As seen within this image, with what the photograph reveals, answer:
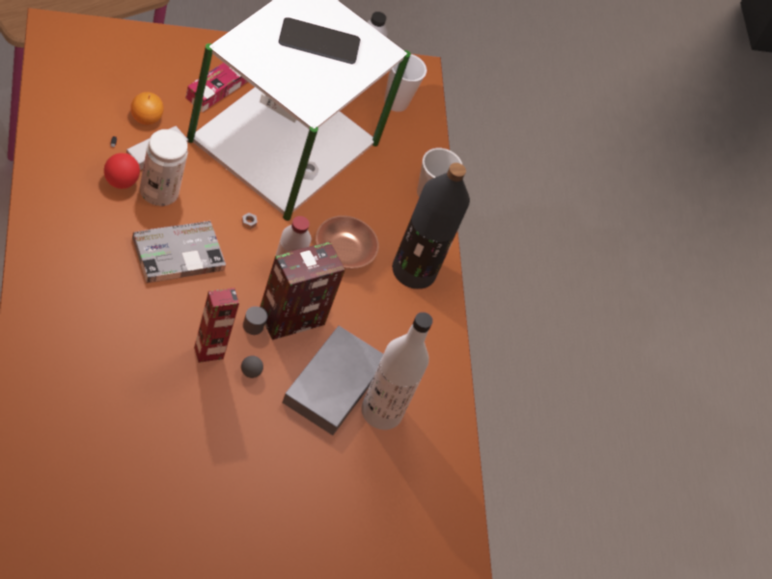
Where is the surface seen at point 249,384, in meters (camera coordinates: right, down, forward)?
(-0.240, 0.167, 2.845)

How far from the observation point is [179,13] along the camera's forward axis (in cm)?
457.4

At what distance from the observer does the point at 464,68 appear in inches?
185.49

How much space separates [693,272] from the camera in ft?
14.69

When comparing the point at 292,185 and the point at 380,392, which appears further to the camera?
the point at 292,185

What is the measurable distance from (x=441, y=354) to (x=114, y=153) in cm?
72.7

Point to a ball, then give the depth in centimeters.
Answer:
[122, 171], 296.8 centimeters

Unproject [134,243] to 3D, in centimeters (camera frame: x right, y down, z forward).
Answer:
(-45.8, -8.4, 294.9)

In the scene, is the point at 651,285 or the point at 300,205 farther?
the point at 651,285

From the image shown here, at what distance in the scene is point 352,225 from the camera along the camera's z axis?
307.5 cm

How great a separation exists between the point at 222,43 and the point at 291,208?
1.103 ft

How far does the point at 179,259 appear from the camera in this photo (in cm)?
293.5

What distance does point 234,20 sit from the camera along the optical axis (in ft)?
15.12

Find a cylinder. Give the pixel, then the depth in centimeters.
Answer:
(255, 320), 287.9 centimeters

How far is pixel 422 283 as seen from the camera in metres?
3.03

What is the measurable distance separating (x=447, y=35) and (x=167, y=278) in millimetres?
2069

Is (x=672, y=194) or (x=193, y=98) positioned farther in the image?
(x=672, y=194)

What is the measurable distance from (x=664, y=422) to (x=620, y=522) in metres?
0.34

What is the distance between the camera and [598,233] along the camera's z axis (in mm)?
4477
